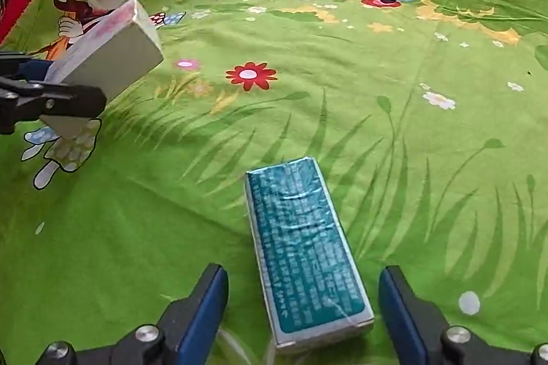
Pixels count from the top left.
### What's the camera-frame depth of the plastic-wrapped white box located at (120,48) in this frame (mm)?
152 mm

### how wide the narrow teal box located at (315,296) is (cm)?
3.1 cm

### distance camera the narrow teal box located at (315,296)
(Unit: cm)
10.1 cm

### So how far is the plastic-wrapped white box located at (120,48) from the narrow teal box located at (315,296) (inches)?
6.5 in

